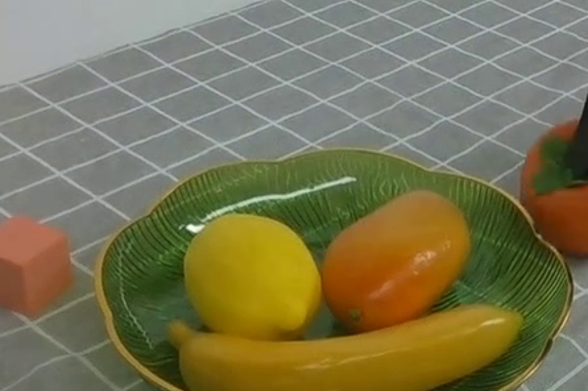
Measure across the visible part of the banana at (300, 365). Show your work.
Real size: about 16.3 cm
Edge pixels: (182, 373), (501, 354)
Apparent size = sqrt((501 - 182)^2 + (373 - 354)^2) = 320 px
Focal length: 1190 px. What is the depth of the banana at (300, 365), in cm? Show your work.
Depth = focal length * real size / apparent size = 1190 * 16.3 / 320 = 60.6 cm
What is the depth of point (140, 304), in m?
0.643
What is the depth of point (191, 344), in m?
0.598
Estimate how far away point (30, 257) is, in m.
0.636
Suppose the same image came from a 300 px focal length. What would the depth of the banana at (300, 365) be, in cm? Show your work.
Depth = focal length * real size / apparent size = 300 * 16.3 / 320 = 15.3 cm
